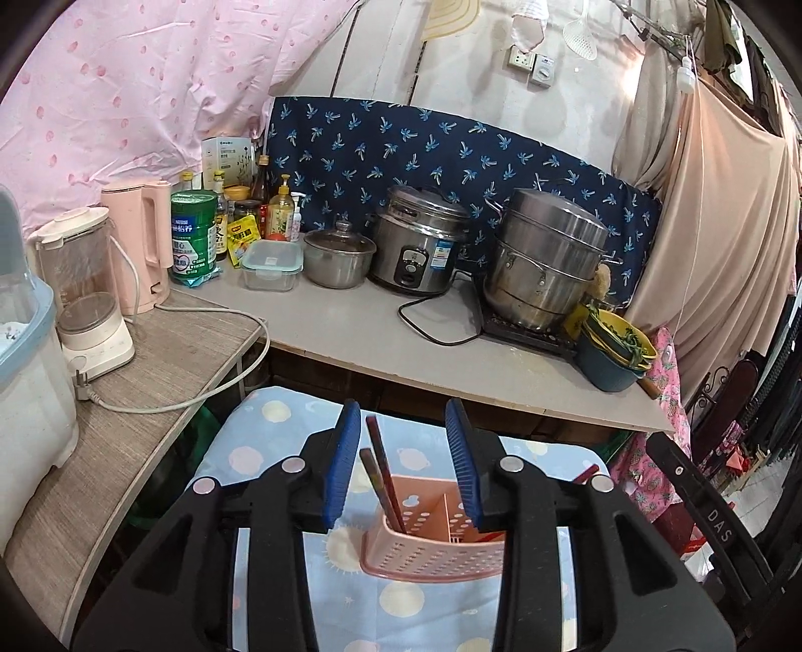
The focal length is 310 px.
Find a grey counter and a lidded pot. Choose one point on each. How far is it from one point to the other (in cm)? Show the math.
Grey counter: pixel (381, 341), depth ≈ 61.9 cm
Lidded pot: pixel (339, 256), depth ≈ 71.5 cm
Gap across the image ≈ 22.6 cm
Depth gap = 71.5 - 61.9 = 9.6 cm
Distance = sqrt(gap across the image^2 + depth gap^2) = sqrt(22.6^2 + 9.6^2) = 24.6 cm
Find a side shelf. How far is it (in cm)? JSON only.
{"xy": [166, 361], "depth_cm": 37.0}
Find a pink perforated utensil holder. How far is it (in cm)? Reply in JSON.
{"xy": [436, 544], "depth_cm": 20.2}
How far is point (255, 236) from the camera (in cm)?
78.9
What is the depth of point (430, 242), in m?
0.74
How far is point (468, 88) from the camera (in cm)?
82.9
